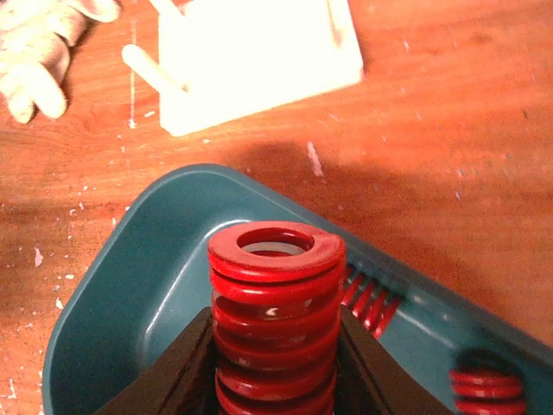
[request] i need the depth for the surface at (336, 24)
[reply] 0.240 m.
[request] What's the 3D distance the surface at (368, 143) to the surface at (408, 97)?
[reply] 0.041 m.
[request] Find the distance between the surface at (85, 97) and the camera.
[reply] 0.327 m.
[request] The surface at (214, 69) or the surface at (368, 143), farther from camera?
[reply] The surface at (214, 69).
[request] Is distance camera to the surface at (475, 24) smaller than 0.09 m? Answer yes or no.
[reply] No.
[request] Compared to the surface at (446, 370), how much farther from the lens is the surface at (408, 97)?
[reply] 0.049 m.
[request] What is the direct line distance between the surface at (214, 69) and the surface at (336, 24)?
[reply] 0.098 m.
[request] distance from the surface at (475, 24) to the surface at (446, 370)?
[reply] 0.219 m.
